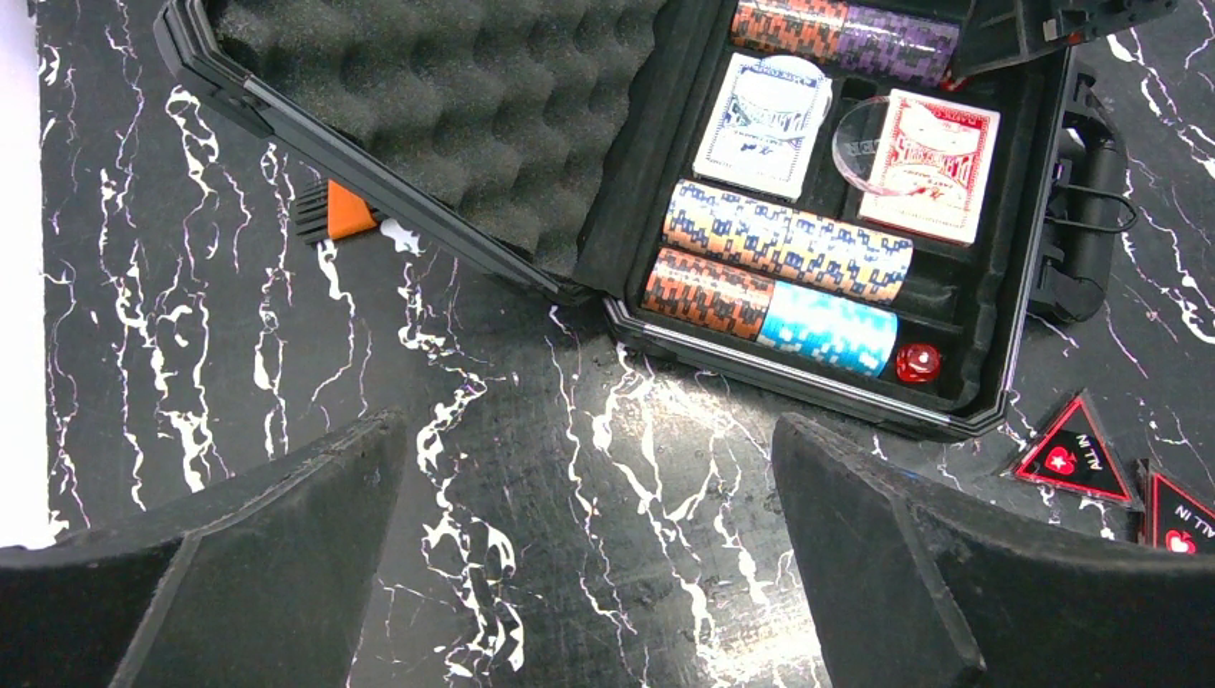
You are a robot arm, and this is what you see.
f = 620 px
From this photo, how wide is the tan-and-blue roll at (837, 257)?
Close to 4 cm.
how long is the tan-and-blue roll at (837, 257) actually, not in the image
13 cm end to end.
